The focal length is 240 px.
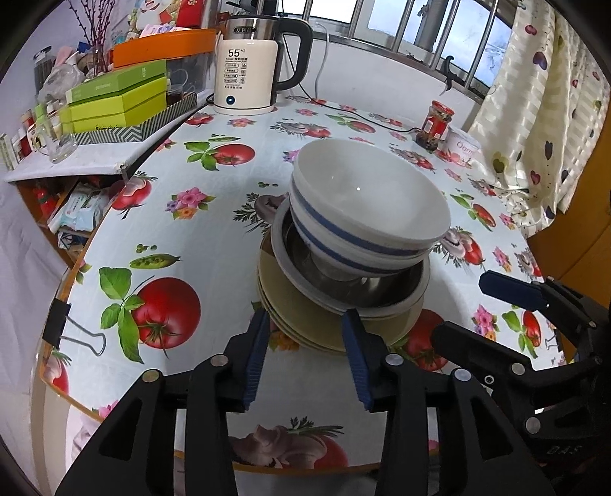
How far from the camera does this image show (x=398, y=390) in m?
0.061

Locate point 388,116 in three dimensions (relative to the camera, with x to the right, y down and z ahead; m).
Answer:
(0.280, -0.457, 0.636)

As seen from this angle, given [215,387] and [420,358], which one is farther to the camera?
[420,358]

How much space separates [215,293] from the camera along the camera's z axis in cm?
19.2

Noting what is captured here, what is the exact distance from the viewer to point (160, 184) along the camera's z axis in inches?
10.23

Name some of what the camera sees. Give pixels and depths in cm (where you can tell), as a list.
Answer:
- red-lidded jar (435, 124): 45.6 cm
- electric kettle (248, 73): 35.5 cm
- curtain (542, 95)
- binder clip (69, 332)
- steel-lined bowl (355, 290): 18.6 cm
- yoghurt tub (460, 147): 48.4 cm

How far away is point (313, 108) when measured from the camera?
53.2 centimetres

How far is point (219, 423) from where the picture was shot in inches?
1.94

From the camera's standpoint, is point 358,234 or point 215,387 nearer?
point 215,387

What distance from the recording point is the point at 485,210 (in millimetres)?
395

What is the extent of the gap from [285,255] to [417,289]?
9.8 centimetres

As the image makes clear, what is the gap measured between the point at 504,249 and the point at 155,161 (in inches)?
24.39

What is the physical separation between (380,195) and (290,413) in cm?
18.4

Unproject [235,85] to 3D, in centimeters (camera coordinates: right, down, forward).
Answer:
(-14.0, -34.8, 37.2)

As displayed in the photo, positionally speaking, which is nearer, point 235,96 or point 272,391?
point 272,391

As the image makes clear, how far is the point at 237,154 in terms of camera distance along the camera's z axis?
0.323 metres

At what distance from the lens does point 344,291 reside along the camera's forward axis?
185 mm
